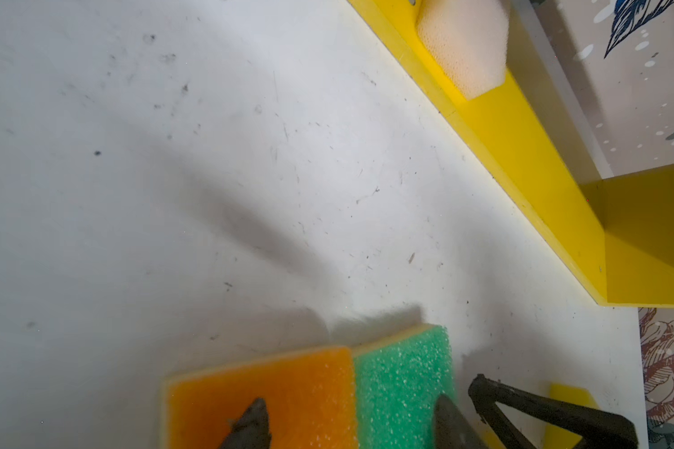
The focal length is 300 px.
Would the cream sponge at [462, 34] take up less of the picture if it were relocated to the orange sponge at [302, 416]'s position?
no

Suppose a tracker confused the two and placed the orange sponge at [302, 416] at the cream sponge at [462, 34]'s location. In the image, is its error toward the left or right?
right

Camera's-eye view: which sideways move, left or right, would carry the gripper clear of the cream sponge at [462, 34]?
left

